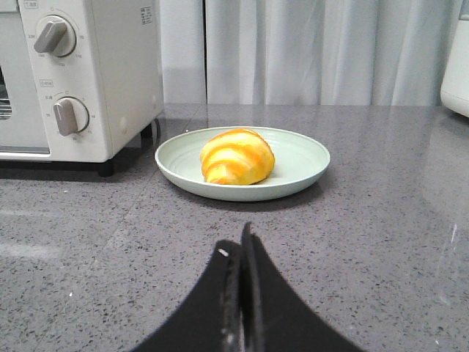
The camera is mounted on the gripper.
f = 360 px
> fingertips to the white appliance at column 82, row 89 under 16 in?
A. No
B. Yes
B.
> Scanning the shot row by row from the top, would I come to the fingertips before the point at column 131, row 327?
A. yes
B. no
A.
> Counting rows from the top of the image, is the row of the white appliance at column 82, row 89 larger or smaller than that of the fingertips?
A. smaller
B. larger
A.
